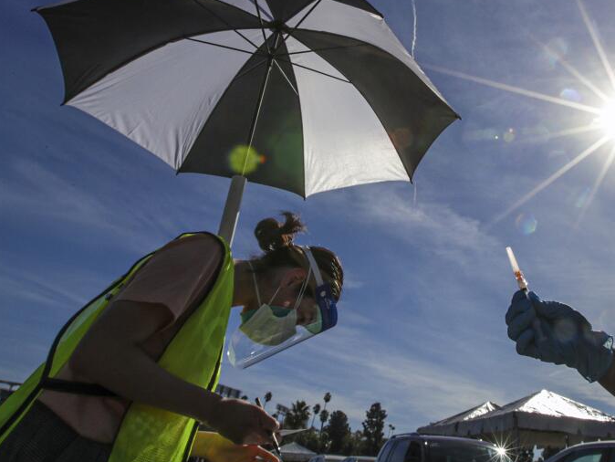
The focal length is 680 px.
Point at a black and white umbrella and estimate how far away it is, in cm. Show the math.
Location: (246, 77)
Edges: (36, 11), (443, 129)
Size in the image = √((443 − 36)² + (129 − 11)²) = 424 px
True size ≈ 119.7 cm
Depth = focal length × true size / size in the image = 680 × 119.7 / 424 = 192.0 cm
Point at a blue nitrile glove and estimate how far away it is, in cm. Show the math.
Location: (558, 335)
Edges: (509, 309), (610, 363)
Size in the image = √((610 − 509)² + (363 − 309)²) = 115 px
True size ≈ 16.8 cm
Depth = focal length × true size / size in the image = 680 × 16.8 / 115 = 99.3 cm
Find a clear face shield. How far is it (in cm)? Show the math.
Location: (282, 321)
Edges: (228, 362), (330, 287)
Size in the image = √((330 − 228)² + (362 − 287)²) = 127 px
True size ≈ 25.1 cm
Depth = focal length × true size / size in the image = 680 × 25.1 / 127 = 134.4 cm
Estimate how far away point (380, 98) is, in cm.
193.6
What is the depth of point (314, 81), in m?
1.96
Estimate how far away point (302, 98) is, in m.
1.96
